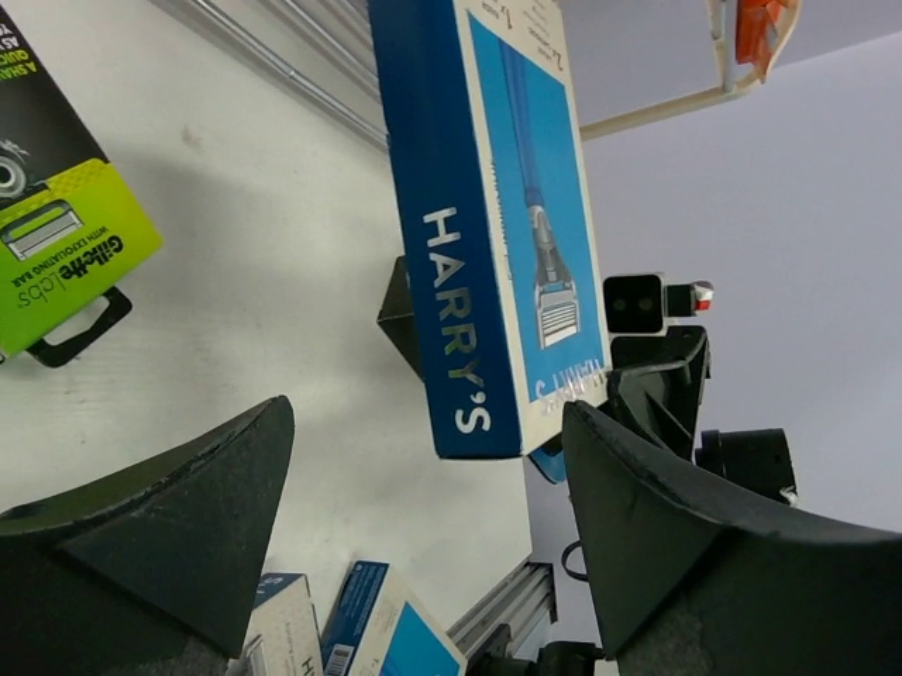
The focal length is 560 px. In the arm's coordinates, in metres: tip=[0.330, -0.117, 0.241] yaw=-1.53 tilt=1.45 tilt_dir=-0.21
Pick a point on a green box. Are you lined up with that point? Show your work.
Green box: at (76, 228)
Spot straight below the gripper: left of the picture
Offset right in the picture ≈ -0.020 m (as if seen from straight overhead; perspective puts the point's pixel right of the landing spot)
Offset up in the picture ≈ 0.098 m
Picture right, in the arm's axes = (cos(yaw), sin(yaw)) = (cos(-1.53), sin(-1.53)) = (0.041, -0.999)
Picture up, in the arm's axes = (-sin(yaw), cos(yaw)) = (0.999, 0.041)
Move = offset right · picture right + offset up · picture up = -0.020 · (0.041, -0.999) + 0.098 · (0.999, 0.041) = (0.097, 0.024) m
Target = tip + move = (0.330, -0.117) + (0.097, 0.024) = (0.427, -0.093) m
Distance to move = √(0.097² + 0.024²) = 0.100 m
Lined up (within 0.02 m)? 0.100 ≥ 0.02, so no
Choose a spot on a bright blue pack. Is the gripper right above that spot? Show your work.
Bright blue pack: at (474, 71)
Spot straight below the gripper: left of the picture
Offset right in the picture ≈ -0.008 m (as if seen from straight overhead; perspective puts the point's pixel right of the landing spot)
Offset up in the picture ≈ 0.108 m
Picture right, in the arm's axes = (cos(yaw), sin(yaw)) = (cos(-1.53), sin(-1.53)) = (0.041, -0.999)
Picture up, in the arm's axes = (-sin(yaw), cos(yaw)) = (0.999, 0.041)
Move = offset right · picture right + offset up · picture up = -0.008 · (0.041, -0.999) + 0.108 · (0.999, 0.041) = (0.108, 0.012) m
Target = tip + move = (0.330, -0.117) + (0.108, 0.012) = (0.438, -0.105) m
Distance to move = √(0.108² + 0.012²) = 0.109 m
Lined up (within 0.02 m)? 0.109 ≥ 0.02, so no
